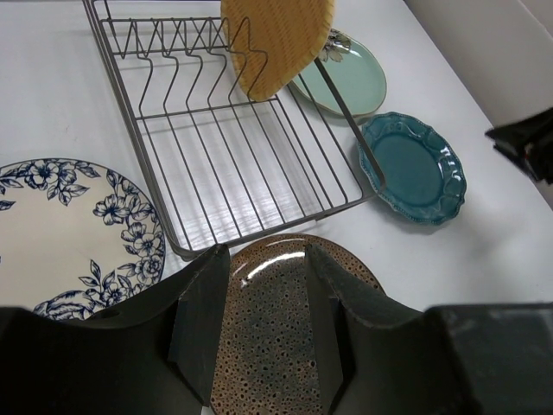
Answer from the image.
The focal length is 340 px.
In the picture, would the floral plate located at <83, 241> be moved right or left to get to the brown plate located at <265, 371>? Right
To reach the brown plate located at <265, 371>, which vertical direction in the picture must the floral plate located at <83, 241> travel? Down
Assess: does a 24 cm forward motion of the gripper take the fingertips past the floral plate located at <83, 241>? Yep
